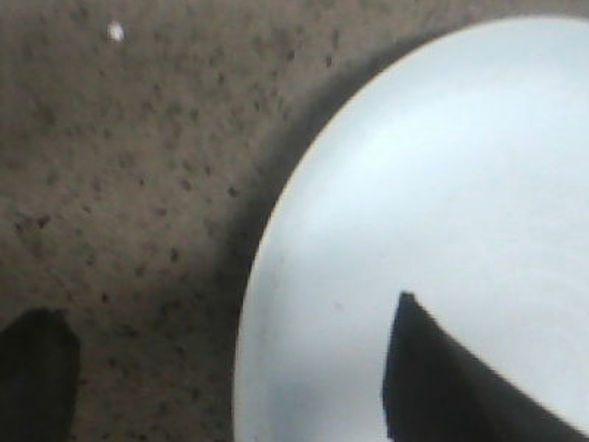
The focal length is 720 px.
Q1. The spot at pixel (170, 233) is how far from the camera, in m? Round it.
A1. 0.16

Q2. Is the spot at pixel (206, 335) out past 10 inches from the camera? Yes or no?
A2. No

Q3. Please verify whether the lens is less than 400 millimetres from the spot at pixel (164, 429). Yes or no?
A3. Yes

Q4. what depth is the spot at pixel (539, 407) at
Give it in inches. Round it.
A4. 4

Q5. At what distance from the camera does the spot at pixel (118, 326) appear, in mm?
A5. 158

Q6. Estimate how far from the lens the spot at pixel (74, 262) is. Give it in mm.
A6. 156

